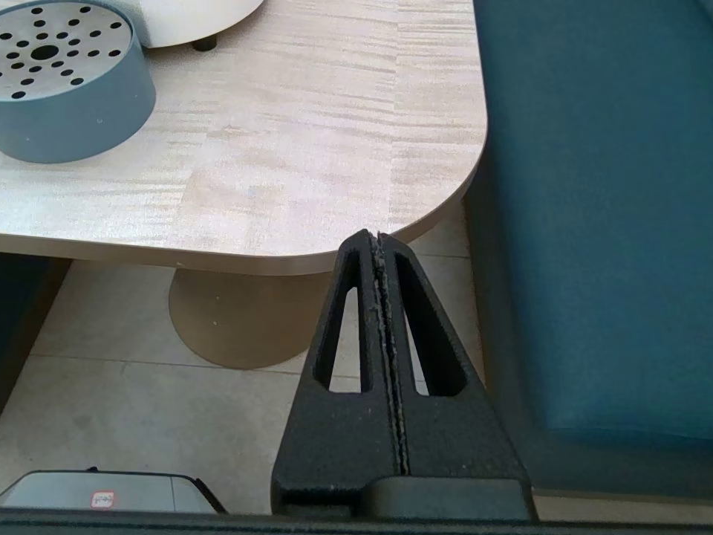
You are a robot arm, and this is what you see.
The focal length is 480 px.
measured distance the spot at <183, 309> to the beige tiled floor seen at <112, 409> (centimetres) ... 24.5
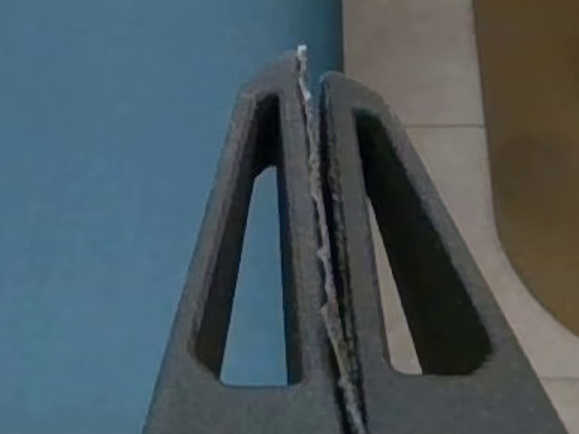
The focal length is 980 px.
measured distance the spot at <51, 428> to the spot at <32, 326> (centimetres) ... 6.3
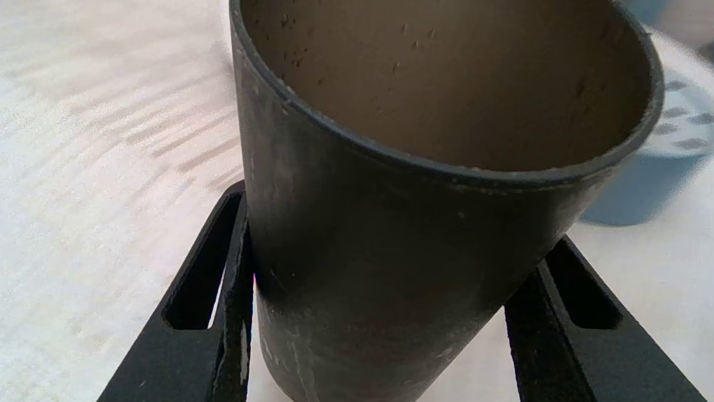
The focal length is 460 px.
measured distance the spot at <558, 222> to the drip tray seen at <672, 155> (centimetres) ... 18.0
